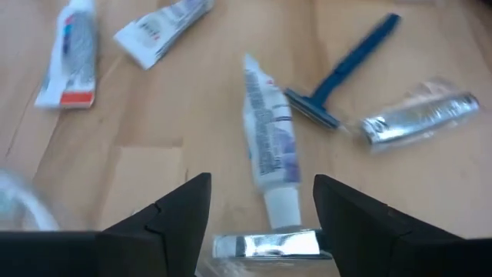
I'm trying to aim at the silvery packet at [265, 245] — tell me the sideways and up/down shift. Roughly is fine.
Left by 0.00 m, then down by 0.03 m.

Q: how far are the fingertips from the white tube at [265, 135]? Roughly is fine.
Around 0.03 m.

